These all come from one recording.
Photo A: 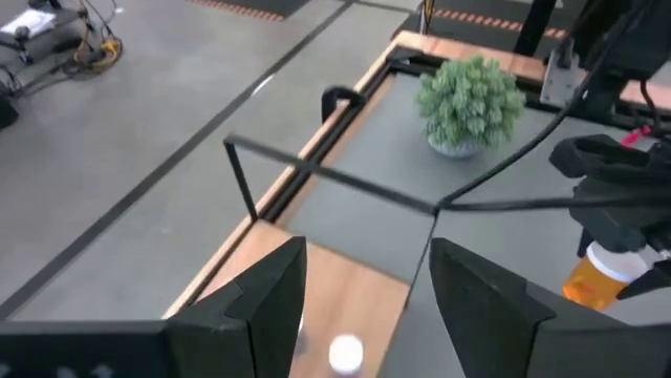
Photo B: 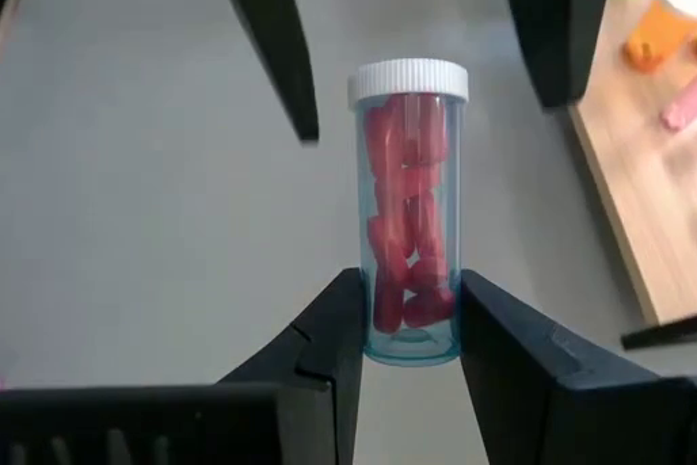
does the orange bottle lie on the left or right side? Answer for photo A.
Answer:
right
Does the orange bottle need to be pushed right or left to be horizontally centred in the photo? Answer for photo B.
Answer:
left
